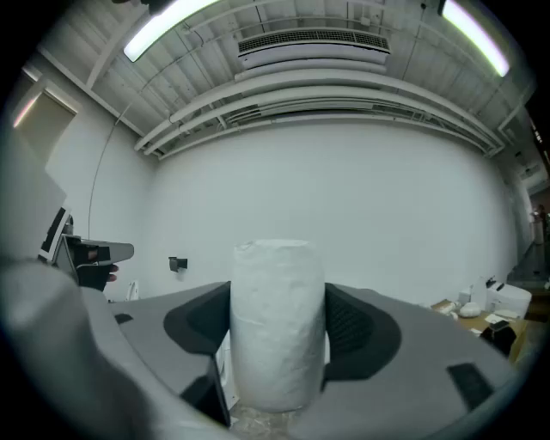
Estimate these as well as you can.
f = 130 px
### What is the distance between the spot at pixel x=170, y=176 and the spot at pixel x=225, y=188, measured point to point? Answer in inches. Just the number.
41.5

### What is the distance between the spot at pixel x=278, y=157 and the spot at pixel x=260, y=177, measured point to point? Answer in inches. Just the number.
9.9

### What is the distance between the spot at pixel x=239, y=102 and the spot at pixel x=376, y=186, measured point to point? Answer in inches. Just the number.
56.3

